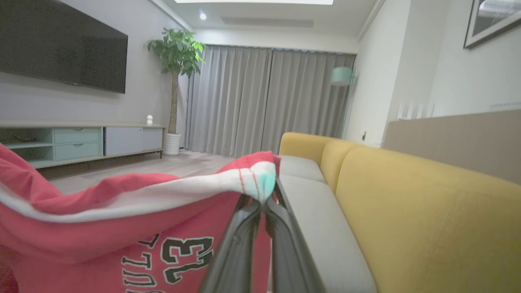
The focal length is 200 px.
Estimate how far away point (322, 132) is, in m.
3.414
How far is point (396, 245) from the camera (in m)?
0.544
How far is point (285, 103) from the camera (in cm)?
348.8
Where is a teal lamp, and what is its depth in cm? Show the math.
Pixel: (341, 75)
Edge pixels: (331, 76), (351, 76)
Size in the image = 351 - 331 = 20 px
Actual size ≈ 27.4 cm
Distance = focal length * actual size / size in the image = 200 * 27.4 / 20 = 274.0 cm
